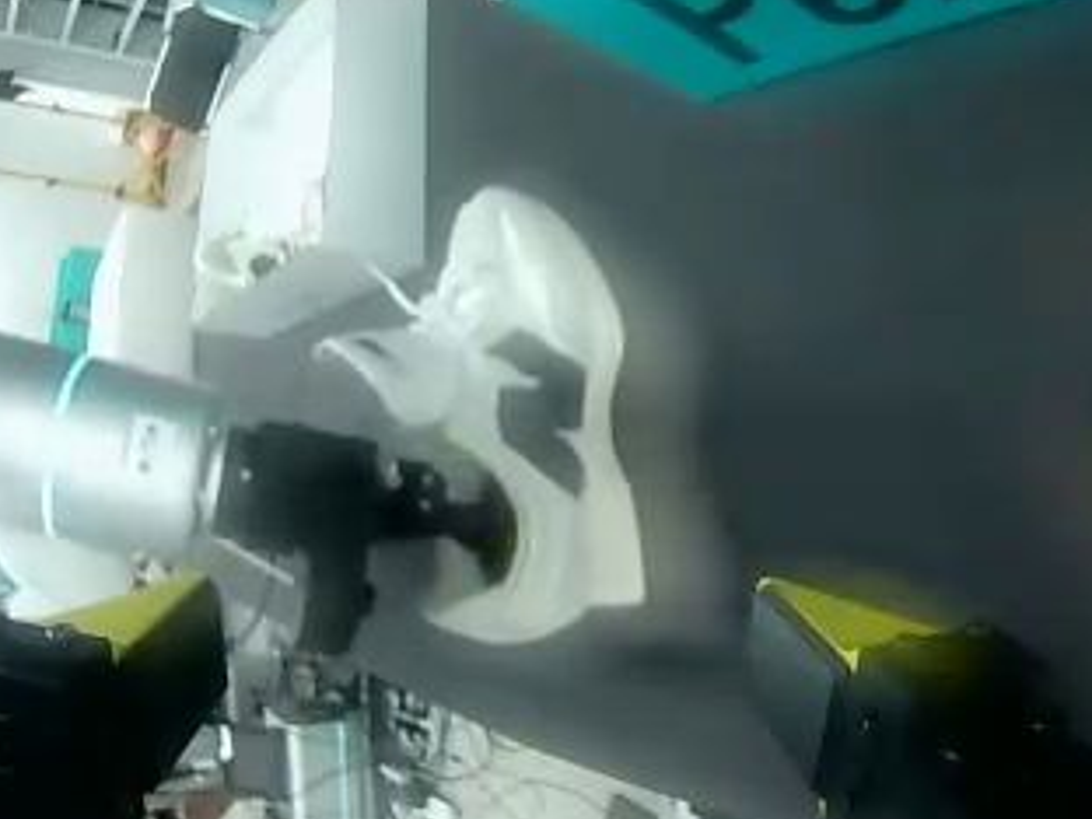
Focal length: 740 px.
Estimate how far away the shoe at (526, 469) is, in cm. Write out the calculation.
Real size ~ 22.6 cm
Edge pixels: (443, 268), (585, 611)
Apparent size = sqrt((585 - 443)**2 + (611 - 268)**2) = 371 px
Depth = focal length * real size / apparent size = 740 * 22.6 / 371 = 45.1 cm
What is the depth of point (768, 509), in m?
0.35
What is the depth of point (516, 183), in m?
0.54
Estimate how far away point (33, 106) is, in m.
3.98
